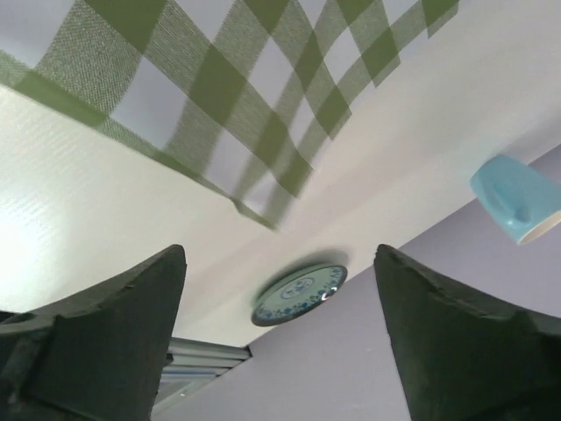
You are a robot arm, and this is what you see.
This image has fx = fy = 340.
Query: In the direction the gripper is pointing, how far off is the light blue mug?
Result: 7.6 inches.
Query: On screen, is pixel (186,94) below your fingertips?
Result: No.
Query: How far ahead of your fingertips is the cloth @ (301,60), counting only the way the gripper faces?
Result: 4.9 inches.
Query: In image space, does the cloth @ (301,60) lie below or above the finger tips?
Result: Above.
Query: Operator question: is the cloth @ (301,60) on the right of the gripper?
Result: Yes.
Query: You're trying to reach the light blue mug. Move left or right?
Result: Right.
